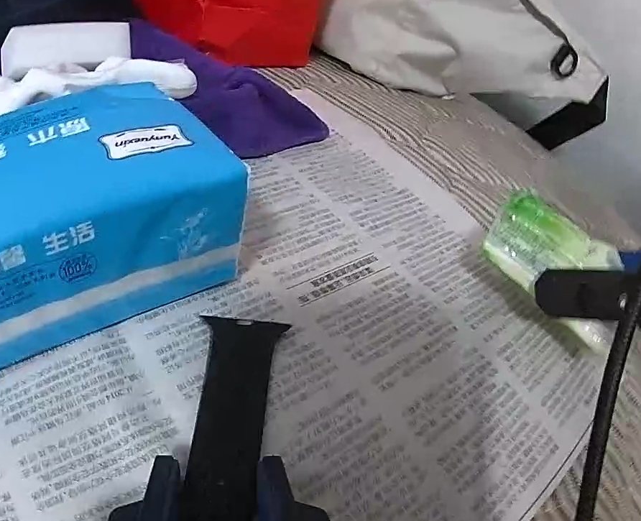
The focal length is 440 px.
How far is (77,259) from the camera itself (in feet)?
0.36

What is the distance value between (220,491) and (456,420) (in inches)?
3.37

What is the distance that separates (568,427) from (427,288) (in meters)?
0.09

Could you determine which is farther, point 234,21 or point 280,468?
point 234,21

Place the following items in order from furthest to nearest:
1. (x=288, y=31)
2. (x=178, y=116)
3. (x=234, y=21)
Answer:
(x=288, y=31) > (x=234, y=21) > (x=178, y=116)

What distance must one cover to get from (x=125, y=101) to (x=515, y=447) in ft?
0.62

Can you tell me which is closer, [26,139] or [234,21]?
[26,139]

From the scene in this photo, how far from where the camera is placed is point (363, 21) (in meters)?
0.37

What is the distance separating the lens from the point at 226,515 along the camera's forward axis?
0.334 ft

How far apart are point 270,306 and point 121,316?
0.181 feet

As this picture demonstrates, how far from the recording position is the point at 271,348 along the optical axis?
0.487 feet

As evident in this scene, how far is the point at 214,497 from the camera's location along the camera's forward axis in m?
0.10

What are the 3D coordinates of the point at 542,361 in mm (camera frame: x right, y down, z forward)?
(101, 38, 176)

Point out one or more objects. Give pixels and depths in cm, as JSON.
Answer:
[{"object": "blue tissue box", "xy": [23, 239], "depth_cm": 9.6}, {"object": "beige bag", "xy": [439, 25], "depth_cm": 34.2}, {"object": "black watch strap", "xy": [231, 404], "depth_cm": 12.8}, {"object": "purple cloth", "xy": [244, 103], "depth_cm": 22.2}, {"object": "newspaper", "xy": [367, 327], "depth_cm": 16.7}]

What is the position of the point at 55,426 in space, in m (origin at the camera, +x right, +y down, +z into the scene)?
(-0.080, 0.049, 0.110)

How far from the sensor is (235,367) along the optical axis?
0.14 metres

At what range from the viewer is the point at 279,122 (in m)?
0.24

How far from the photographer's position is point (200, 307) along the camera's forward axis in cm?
15.7
